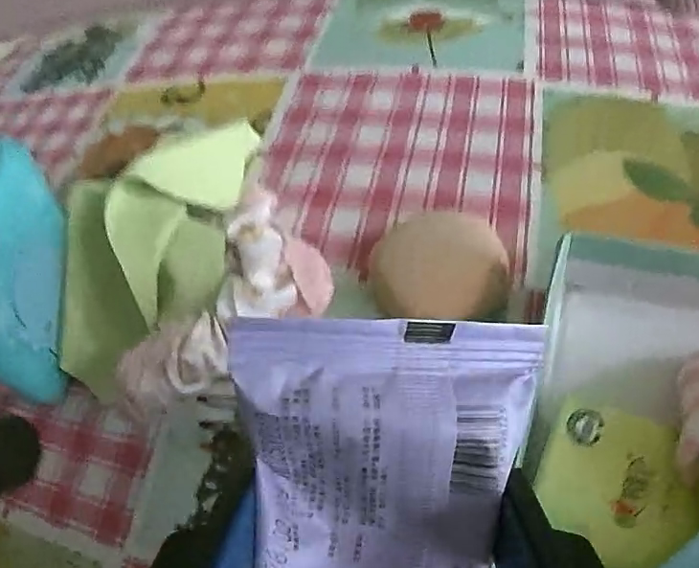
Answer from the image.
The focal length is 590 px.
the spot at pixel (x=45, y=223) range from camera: 19.7 centimeters
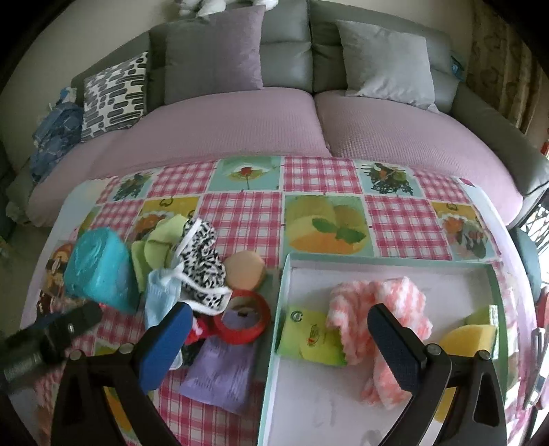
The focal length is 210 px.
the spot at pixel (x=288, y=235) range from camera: 26.0 centimeters
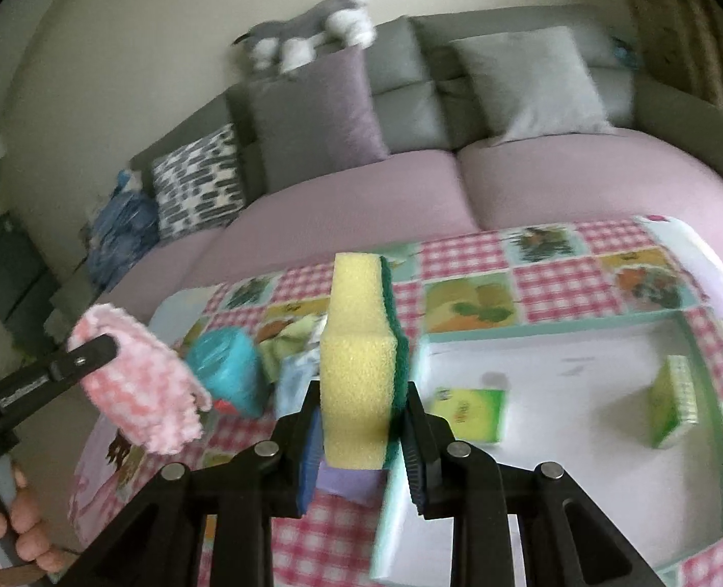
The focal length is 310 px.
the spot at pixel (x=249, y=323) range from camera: 46.8 centimeters
